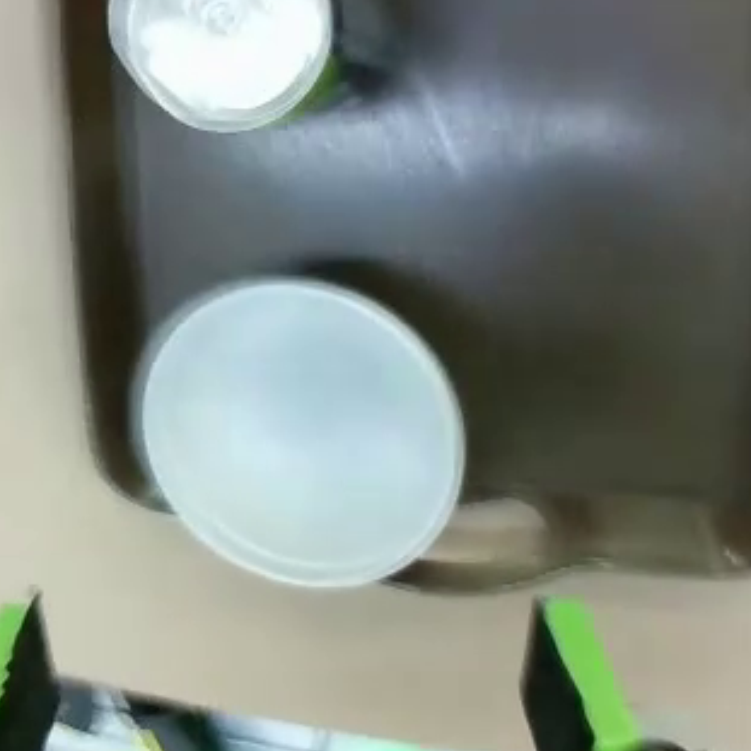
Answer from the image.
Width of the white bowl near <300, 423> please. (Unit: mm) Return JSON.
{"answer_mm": 118}
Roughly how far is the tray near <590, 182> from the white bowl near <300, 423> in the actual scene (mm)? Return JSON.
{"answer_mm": 142}
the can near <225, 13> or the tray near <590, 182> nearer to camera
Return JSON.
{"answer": "can"}
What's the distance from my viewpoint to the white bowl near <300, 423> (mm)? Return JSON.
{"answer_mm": 339}
